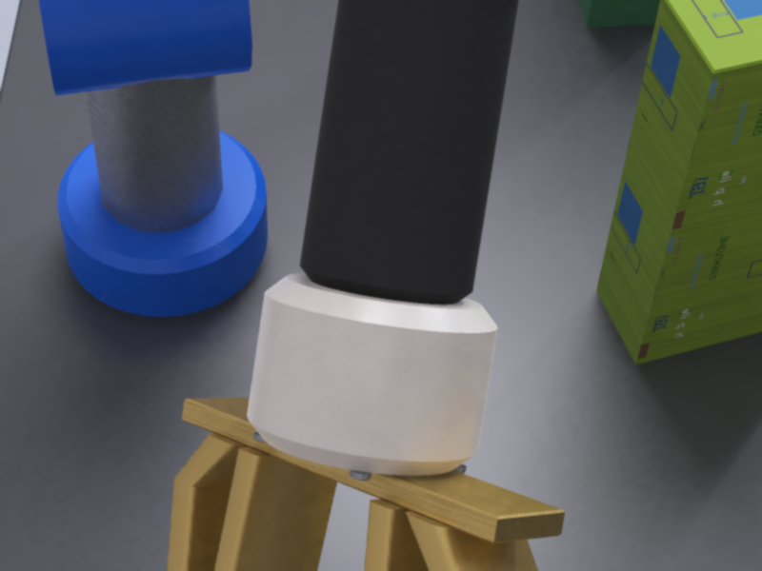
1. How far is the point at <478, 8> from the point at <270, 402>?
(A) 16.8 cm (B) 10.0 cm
(B) 10.0 cm
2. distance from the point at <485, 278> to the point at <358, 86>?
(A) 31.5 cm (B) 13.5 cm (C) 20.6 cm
(A) 31.5 cm
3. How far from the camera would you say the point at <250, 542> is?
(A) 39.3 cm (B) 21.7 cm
(A) 39.3 cm
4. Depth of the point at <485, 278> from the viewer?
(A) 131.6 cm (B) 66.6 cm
(B) 66.6 cm
